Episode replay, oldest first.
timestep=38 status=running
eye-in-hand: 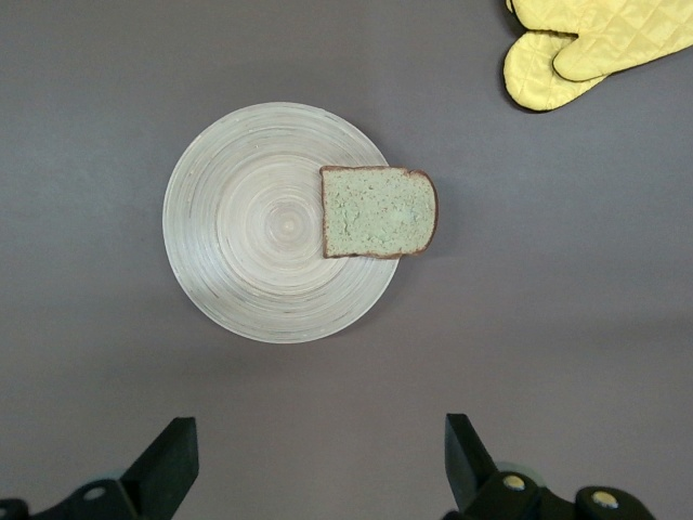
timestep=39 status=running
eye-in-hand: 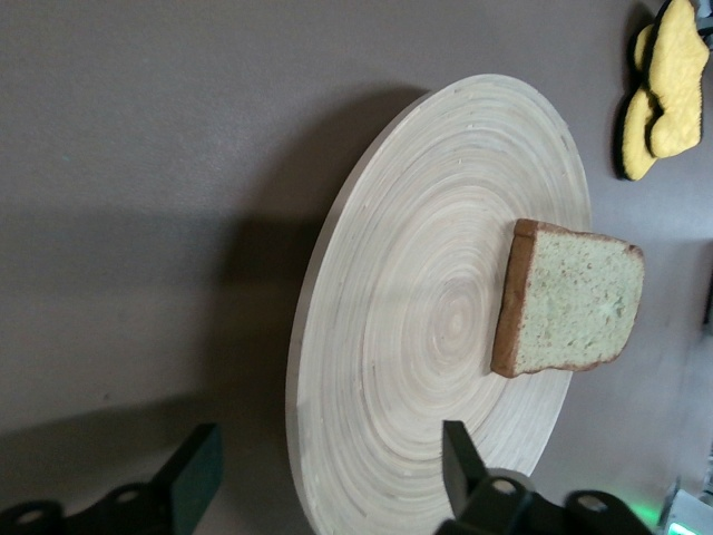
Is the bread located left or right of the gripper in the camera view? right
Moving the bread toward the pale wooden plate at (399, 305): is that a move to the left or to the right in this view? left
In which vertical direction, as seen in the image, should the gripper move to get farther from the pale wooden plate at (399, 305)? down
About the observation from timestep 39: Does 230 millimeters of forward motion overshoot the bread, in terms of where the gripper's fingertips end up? yes
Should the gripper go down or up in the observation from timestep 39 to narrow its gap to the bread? up
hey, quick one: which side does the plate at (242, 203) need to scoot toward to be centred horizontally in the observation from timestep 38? right
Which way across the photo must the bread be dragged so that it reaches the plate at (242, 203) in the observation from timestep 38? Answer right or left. left
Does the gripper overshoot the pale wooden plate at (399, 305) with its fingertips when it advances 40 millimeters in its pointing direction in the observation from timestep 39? no
